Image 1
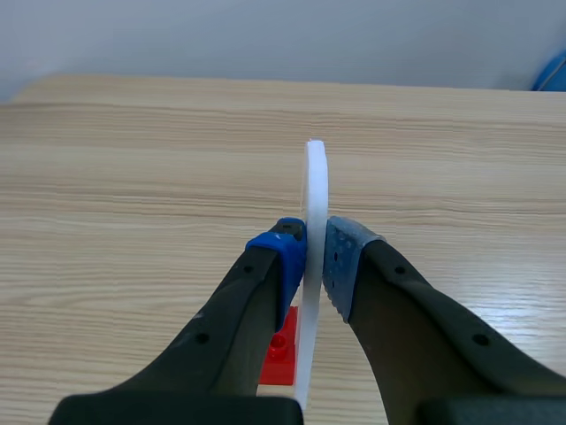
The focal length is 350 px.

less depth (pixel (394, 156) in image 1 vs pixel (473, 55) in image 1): pixel (394, 156) in image 1
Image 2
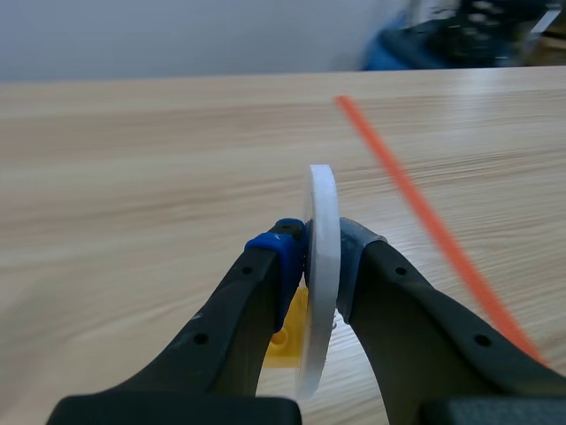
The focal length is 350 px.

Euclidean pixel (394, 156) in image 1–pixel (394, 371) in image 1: 28.0 cm
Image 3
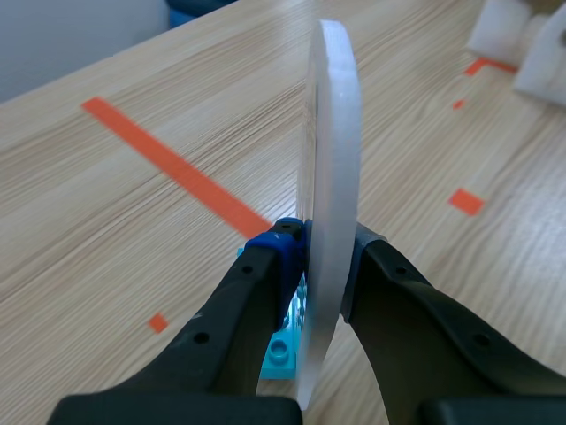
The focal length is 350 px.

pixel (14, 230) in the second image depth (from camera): 25.1 cm
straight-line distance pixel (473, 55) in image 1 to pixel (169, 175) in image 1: 114.5 cm
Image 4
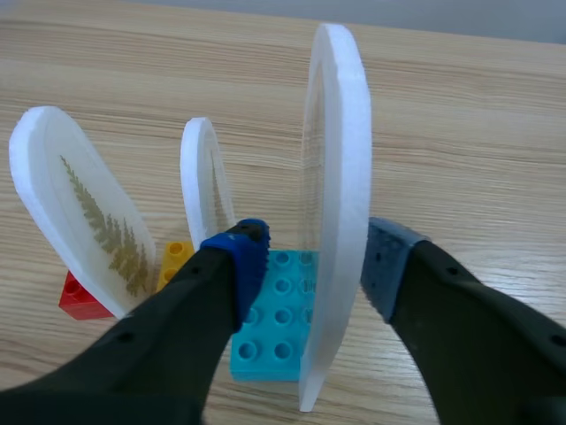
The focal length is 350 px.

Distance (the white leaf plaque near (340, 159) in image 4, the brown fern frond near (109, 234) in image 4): 10.1 cm
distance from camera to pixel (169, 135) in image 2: 34.4 cm
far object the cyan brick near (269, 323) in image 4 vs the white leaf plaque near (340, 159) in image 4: the cyan brick
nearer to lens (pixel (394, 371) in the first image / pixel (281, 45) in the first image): pixel (394, 371) in the first image
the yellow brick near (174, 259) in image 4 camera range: 17.5 cm
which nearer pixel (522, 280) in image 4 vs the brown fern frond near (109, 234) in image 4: the brown fern frond near (109, 234) in image 4
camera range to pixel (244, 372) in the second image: 9.4 cm
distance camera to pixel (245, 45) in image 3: 38.8 cm
